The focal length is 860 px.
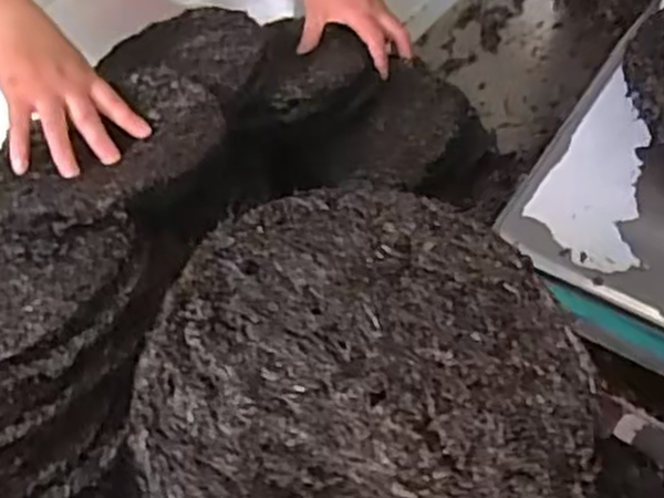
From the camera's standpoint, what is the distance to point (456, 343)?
395 millimetres

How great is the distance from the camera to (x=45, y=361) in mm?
577

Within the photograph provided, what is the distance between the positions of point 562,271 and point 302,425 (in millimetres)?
273

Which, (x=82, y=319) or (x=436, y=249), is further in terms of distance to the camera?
(x=82, y=319)

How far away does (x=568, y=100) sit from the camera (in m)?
0.92

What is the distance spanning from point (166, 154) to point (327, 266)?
0.31 meters

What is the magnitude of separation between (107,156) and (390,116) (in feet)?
0.95

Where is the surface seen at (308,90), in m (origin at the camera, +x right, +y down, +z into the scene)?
(-0.021, -0.148, 0.797)

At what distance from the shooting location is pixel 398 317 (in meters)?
0.40

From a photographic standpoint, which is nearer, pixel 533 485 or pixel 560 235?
pixel 533 485

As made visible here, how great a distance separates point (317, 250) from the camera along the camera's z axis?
39.8 cm

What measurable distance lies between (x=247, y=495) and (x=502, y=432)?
0.12 meters

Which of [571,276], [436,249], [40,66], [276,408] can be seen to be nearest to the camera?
[276,408]

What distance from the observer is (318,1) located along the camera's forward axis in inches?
35.51

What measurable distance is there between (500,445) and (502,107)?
598mm

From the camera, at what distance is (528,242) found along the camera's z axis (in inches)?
23.18

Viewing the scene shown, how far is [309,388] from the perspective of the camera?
377 mm

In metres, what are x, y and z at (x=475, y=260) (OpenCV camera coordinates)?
(0.070, 0.006, 0.413)

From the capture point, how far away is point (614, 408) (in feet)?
2.12

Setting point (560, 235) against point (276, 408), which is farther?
point (560, 235)

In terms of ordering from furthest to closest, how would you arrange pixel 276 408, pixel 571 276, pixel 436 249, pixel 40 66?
pixel 40 66 → pixel 571 276 → pixel 436 249 → pixel 276 408

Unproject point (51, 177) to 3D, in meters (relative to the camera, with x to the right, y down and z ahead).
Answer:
(-0.221, -0.056, 0.680)

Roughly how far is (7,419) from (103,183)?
0.601ft
